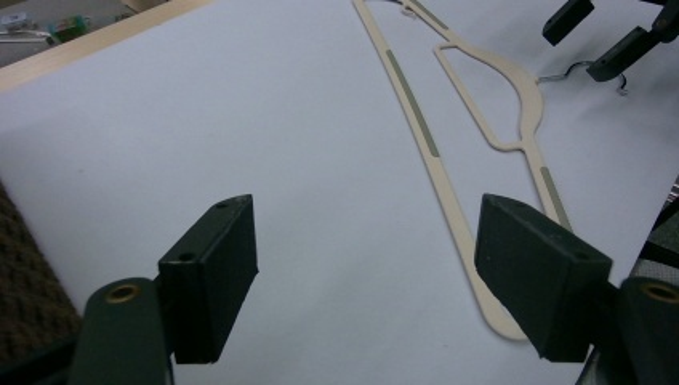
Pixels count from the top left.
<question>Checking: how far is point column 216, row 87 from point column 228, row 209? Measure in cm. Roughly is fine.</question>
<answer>27 cm</answer>
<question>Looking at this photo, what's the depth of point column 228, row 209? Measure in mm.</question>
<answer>92 mm</answer>
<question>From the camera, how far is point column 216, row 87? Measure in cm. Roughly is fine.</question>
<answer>33 cm</answer>
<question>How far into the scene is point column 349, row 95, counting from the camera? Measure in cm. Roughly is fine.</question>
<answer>32 cm</answer>
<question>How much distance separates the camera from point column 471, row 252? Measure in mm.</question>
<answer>221 mm</answer>
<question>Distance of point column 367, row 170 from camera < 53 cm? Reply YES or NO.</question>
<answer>YES</answer>
